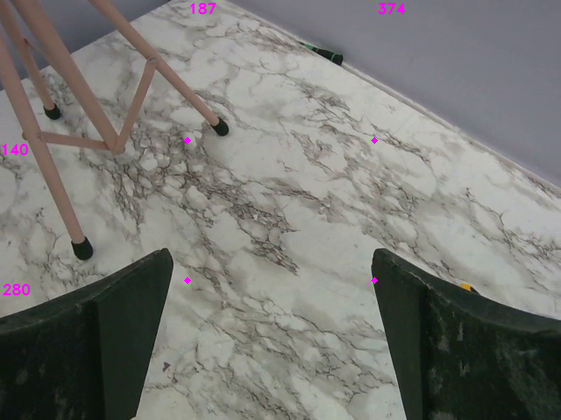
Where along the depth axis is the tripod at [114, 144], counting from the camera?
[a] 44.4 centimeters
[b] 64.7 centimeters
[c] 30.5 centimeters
[a] 44.4 centimeters
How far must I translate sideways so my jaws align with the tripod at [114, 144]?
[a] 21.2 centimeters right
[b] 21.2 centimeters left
[b] 21.2 centimeters left
